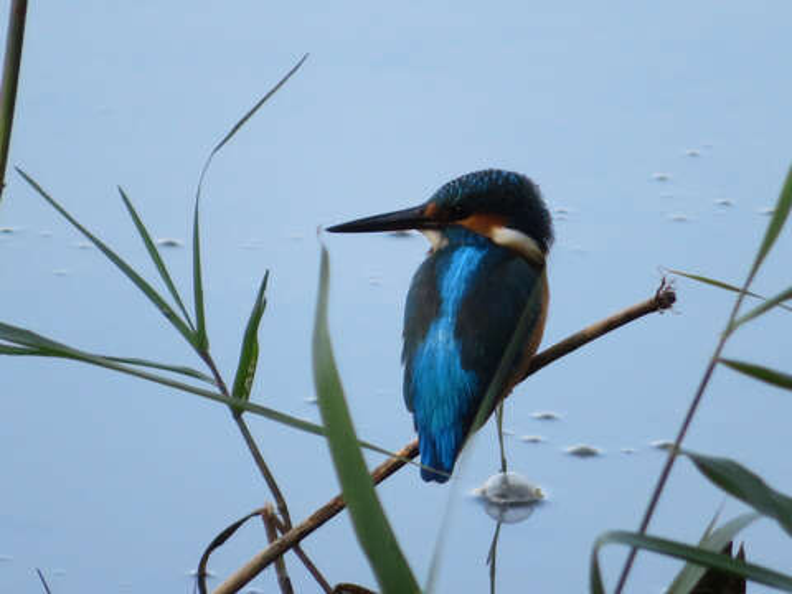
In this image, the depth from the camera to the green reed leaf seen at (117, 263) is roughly 63 centimeters.
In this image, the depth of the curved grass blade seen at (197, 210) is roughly 63 centimeters.
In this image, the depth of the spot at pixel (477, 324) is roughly 79 centimeters.
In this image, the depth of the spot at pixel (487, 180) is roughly 87 centimeters.
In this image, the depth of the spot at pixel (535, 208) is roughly 88 centimeters.
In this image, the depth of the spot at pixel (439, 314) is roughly 80 centimeters.
